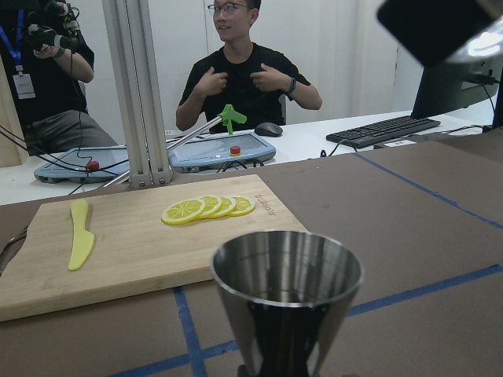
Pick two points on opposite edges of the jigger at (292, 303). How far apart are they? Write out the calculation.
Actual size ≈ 3.7 cm
Edges: (223, 303), (350, 303)
Size in pixels = 350 - 223 = 127 px
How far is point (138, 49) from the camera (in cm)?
53.1
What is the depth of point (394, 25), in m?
0.09
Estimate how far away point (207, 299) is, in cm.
35.0
